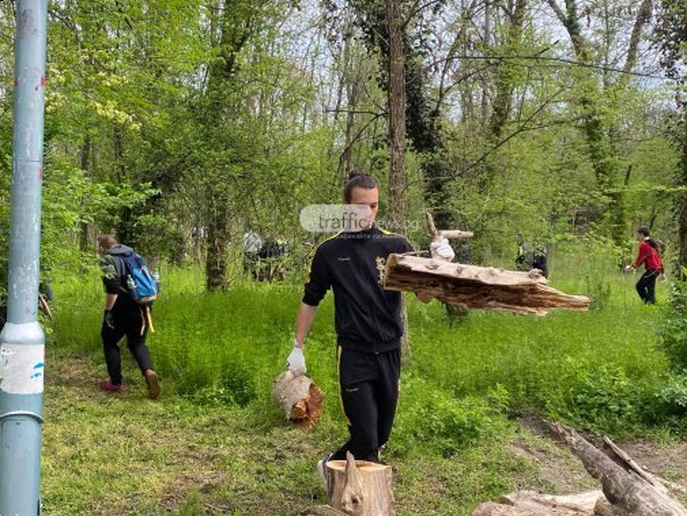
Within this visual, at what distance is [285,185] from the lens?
423 inches

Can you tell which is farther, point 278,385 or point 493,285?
point 278,385

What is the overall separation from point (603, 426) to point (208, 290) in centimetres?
749

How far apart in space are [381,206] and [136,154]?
4.63 meters

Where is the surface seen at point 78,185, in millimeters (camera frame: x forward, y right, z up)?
(7596, -2908, 798)

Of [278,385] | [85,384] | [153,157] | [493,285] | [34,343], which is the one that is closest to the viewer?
[34,343]

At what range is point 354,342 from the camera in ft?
13.4

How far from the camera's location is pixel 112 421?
254 inches

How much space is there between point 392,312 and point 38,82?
2.31 m

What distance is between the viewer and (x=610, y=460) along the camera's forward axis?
135 inches

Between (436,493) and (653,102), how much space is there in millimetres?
9799

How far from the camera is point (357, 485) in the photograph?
3595 mm

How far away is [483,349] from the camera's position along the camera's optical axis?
27.4 ft

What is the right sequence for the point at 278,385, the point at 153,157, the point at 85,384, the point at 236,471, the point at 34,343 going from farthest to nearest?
the point at 153,157 > the point at 85,384 > the point at 278,385 > the point at 236,471 > the point at 34,343

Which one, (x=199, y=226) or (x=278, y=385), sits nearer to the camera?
(x=278, y=385)

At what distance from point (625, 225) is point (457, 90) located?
6.05m

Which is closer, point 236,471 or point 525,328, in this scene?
point 236,471

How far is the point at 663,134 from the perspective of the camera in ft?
37.6

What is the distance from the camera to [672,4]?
873 centimetres

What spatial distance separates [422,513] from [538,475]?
1206 mm

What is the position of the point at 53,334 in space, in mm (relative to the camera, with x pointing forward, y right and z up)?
(9766, -4035, -1050)

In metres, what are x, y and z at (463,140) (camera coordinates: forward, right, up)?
(11.02, 1.94, 1.90)

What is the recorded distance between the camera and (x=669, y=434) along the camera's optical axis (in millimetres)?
6316
